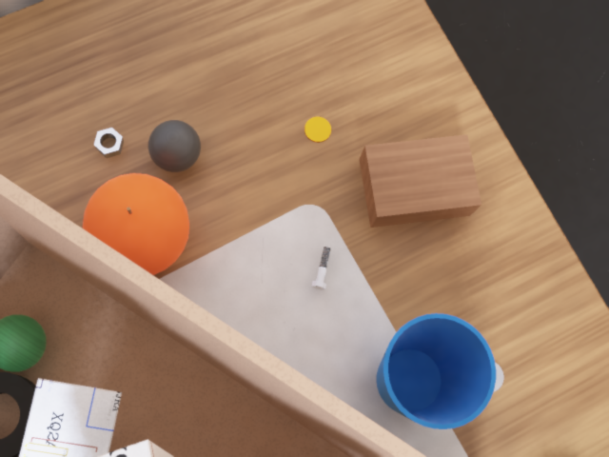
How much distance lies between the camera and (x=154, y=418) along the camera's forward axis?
57.2 centimetres

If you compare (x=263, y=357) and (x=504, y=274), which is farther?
(x=504, y=274)

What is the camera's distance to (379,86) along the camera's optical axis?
656 mm

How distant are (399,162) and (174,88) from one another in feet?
0.625

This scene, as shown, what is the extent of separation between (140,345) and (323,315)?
13.7 centimetres

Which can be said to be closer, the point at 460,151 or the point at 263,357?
the point at 263,357

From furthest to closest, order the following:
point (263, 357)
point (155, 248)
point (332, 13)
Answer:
point (332, 13)
point (155, 248)
point (263, 357)

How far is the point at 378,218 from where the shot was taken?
1.968ft

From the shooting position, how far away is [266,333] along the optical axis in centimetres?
59.7

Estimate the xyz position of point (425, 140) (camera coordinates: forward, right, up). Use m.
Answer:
(0.614, 0.093, 0.068)

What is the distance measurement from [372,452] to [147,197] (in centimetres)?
23.6

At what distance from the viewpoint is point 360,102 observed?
2.137 feet

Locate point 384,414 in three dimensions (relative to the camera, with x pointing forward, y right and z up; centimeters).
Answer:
(58.9, 5.9, -13.7)

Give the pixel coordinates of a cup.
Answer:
[437,371]

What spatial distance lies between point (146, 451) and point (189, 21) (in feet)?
1.291

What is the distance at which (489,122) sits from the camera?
2.153 feet

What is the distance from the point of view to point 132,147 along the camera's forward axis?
24.66 inches

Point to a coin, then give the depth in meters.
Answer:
[318,129], 0.640 meters

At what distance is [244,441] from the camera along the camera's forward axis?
1.881ft
